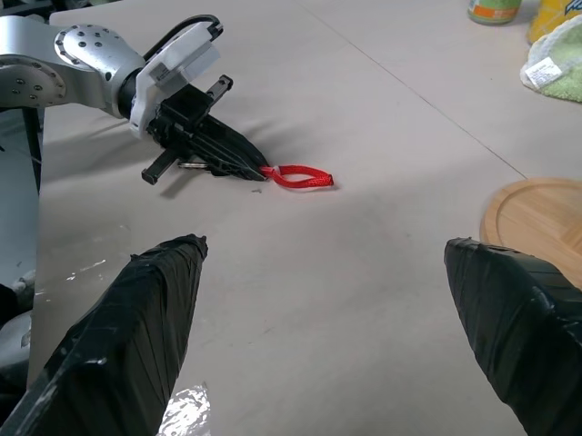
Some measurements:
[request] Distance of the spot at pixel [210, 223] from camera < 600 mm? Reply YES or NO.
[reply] YES
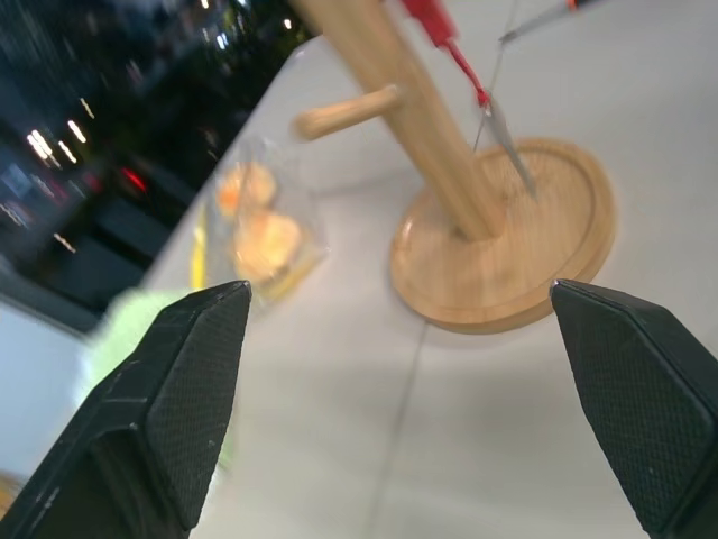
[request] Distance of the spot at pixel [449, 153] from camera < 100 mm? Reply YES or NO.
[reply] NO
